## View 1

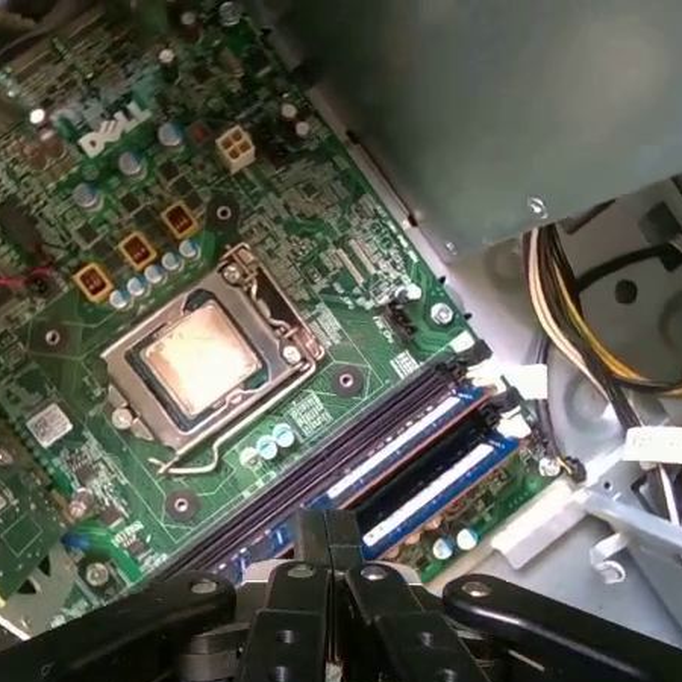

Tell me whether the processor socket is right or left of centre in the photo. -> left
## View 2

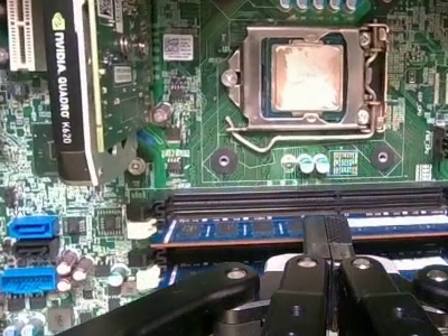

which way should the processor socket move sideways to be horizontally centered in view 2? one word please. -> left
